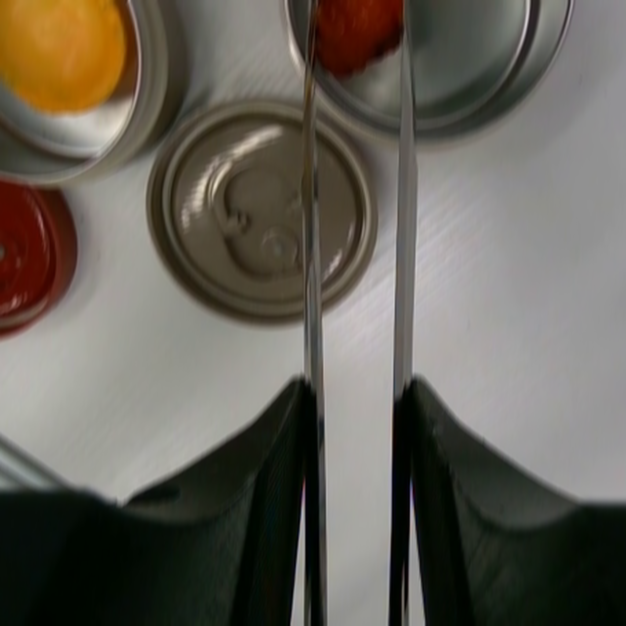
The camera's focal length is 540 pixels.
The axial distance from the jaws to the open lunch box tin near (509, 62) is 169mm.
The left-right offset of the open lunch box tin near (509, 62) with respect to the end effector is 69mm to the right.
